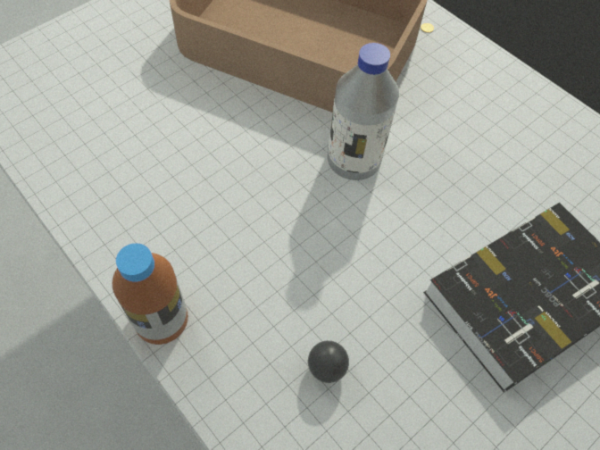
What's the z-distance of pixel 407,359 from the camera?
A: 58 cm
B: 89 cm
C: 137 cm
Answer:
A: 58 cm
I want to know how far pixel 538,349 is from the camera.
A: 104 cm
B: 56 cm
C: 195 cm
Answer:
B: 56 cm
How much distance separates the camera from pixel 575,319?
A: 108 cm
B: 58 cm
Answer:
B: 58 cm
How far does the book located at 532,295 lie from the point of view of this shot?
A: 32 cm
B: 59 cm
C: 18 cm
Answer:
B: 59 cm
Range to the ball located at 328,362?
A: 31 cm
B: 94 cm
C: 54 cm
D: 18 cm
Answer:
C: 54 cm
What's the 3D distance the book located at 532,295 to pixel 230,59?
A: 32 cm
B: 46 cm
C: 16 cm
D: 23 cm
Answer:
B: 46 cm
